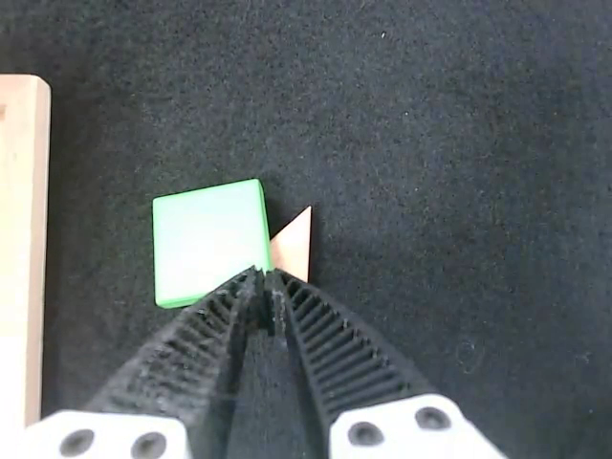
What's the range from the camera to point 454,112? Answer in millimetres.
It's roughly 157 millimetres from the lens.
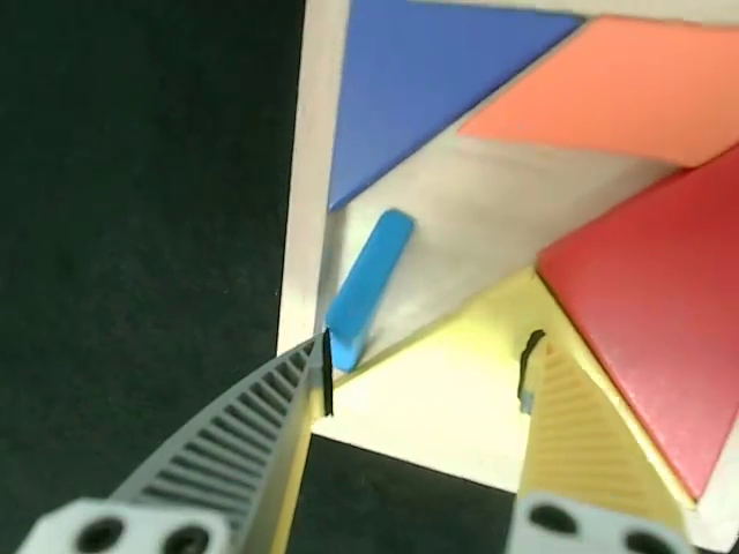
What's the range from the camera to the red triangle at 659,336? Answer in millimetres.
It's roughly 112 millimetres from the lens.
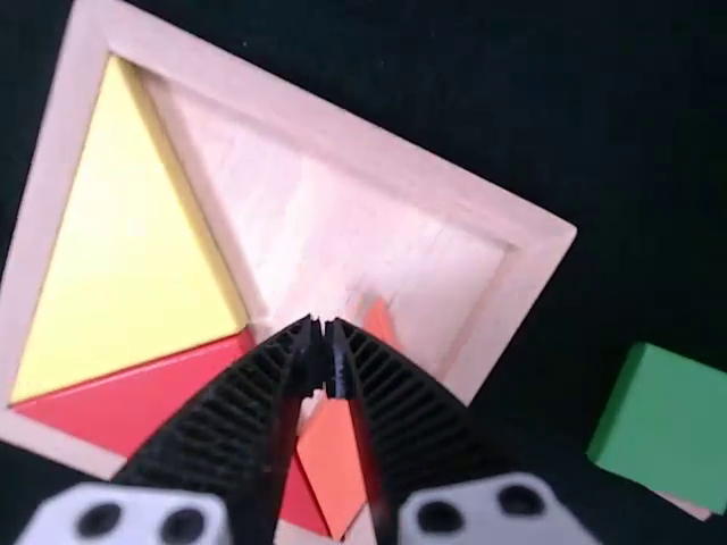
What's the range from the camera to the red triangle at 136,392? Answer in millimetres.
It's roughly 138 millimetres from the lens.
